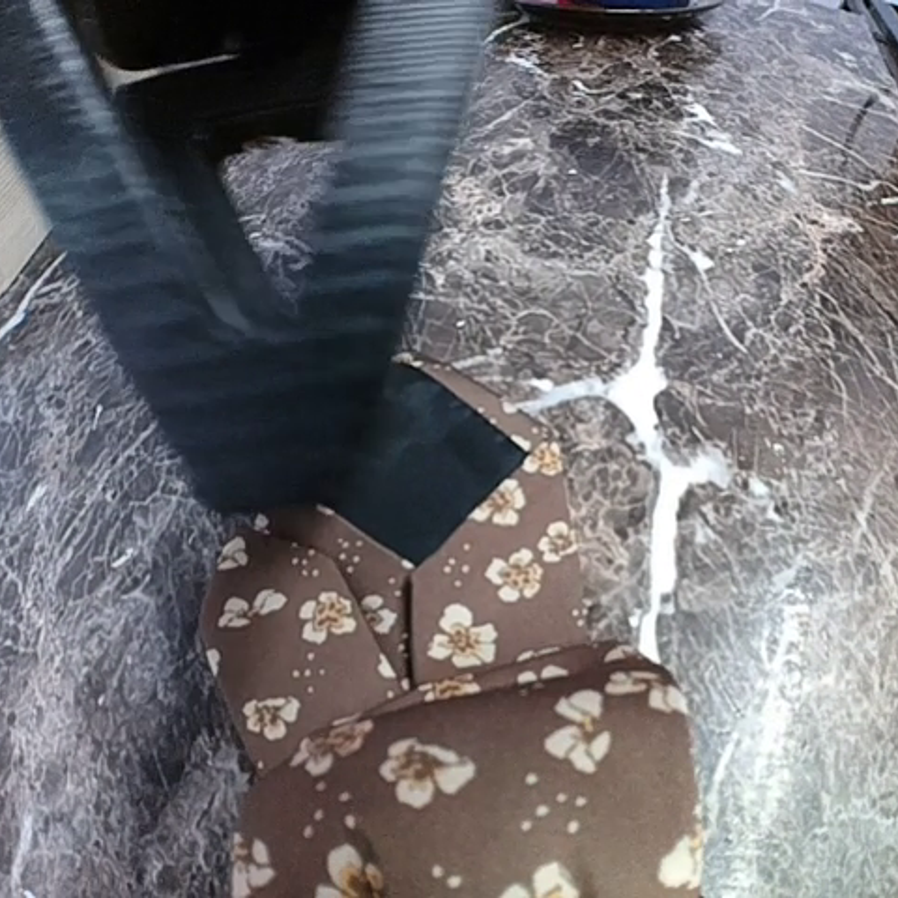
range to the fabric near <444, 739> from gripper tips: 0.04 meters.
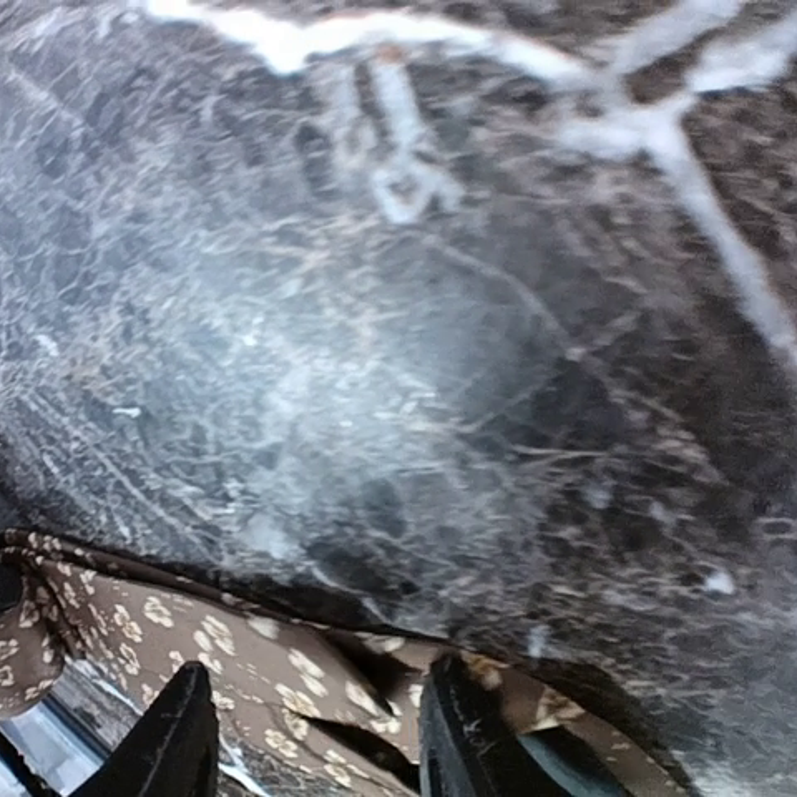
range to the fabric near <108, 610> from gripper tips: 0.09 meters.
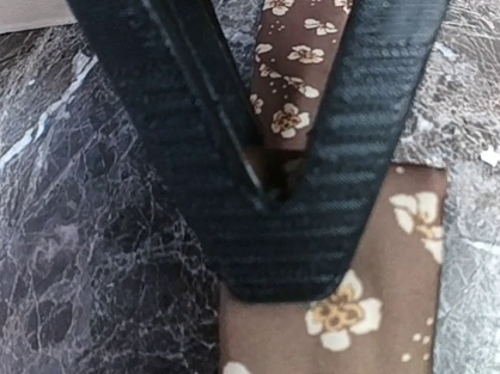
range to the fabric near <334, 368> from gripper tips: 0.05 meters.
